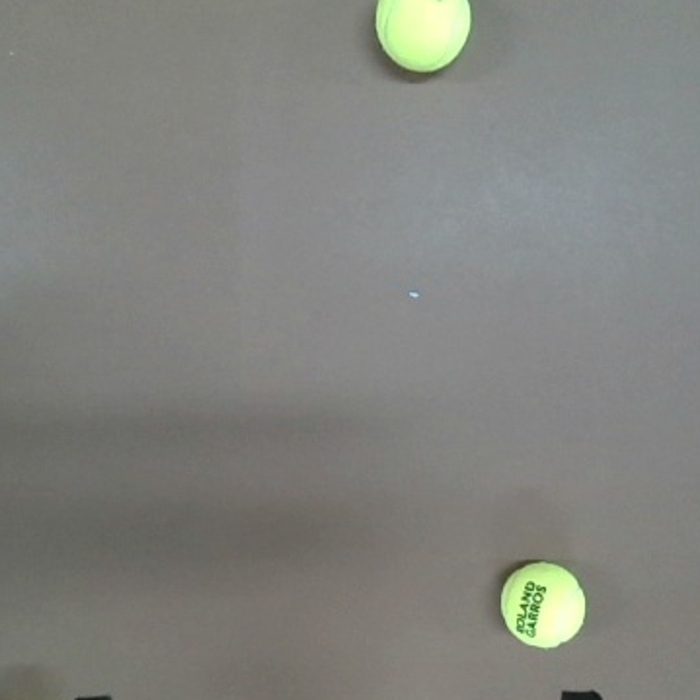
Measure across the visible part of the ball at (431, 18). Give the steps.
Actual span ≈ 6.6 cm
Edge pixels: (377, 18), (470, 18)
Span in pixels = 470 − 377 = 93 px
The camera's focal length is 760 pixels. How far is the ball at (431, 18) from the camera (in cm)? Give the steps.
Distance from the camera = focal length × actual span / span in pixels = 760 × 6.6 / 93 = 53.9 cm
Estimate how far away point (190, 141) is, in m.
0.593
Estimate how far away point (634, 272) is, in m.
0.606
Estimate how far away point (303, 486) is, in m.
0.645
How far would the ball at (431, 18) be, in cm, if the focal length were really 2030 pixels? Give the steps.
Distance from the camera = focal length × actual span / span in pixels = 2030 × 6.6 / 93 = 144.1 cm
